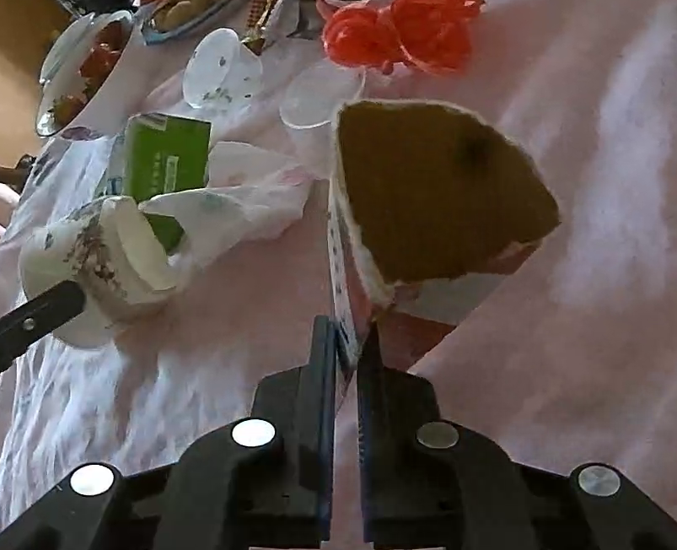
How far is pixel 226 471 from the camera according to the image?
2.85 inches

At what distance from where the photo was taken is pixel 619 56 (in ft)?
0.55

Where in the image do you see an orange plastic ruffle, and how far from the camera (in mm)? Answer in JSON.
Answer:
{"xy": [411, 25], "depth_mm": 191}

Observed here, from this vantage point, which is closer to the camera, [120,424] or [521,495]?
[521,495]

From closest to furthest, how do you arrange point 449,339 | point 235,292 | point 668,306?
point 668,306 → point 449,339 → point 235,292

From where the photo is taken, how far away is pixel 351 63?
0.20 metres

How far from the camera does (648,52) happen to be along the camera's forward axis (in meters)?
0.16

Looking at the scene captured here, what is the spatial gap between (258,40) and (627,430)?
0.992 feet

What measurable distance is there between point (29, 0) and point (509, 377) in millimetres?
2758

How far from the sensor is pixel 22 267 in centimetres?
25.8

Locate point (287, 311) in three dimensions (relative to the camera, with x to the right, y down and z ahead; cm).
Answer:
(-2.2, 1.6, 22.2)

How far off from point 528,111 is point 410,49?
0.178ft

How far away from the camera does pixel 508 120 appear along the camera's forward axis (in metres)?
0.19

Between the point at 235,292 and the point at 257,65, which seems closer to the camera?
the point at 235,292

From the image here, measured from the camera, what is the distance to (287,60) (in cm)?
31.4

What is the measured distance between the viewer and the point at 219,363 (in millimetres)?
234

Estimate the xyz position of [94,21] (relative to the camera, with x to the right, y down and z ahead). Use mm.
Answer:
(-295, -291, 513)

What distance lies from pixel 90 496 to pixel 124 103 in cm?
44.4
